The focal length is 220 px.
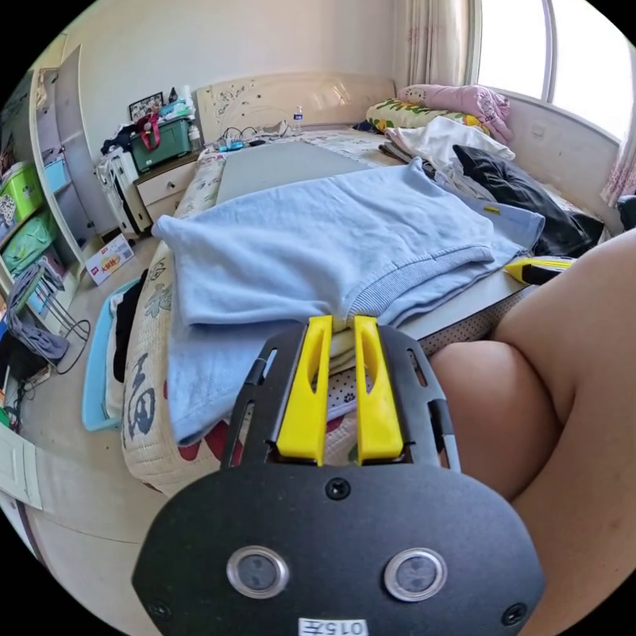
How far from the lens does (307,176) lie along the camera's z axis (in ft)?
1.688

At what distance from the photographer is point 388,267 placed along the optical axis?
21.7cm

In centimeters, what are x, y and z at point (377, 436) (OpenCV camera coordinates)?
(1.8, 3.7, 6.3)

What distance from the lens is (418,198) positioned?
0.320 meters

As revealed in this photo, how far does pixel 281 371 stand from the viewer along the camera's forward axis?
88 millimetres

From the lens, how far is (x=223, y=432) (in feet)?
0.534

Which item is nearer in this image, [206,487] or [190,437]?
[206,487]

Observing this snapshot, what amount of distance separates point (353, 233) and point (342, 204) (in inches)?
3.31

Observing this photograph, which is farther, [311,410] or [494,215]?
[494,215]

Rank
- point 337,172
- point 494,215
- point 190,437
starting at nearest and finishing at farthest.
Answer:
point 190,437
point 494,215
point 337,172

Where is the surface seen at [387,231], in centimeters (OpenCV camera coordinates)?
(8.5, -10.9, 25.9)

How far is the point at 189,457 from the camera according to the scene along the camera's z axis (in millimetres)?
153

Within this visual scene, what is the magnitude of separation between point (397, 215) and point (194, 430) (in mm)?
329

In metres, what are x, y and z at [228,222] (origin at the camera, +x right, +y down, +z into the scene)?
(-0.138, -0.142, 0.307)

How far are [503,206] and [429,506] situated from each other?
50.5 centimetres

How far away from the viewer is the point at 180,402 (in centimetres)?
15.1

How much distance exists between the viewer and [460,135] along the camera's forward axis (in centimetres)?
49.1

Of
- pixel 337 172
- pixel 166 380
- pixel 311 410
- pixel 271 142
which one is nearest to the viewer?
pixel 311 410

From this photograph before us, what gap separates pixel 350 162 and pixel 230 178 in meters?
0.392

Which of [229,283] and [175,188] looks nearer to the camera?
[229,283]

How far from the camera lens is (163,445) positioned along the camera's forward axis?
15.5 cm

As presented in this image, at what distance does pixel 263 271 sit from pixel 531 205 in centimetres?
51.2
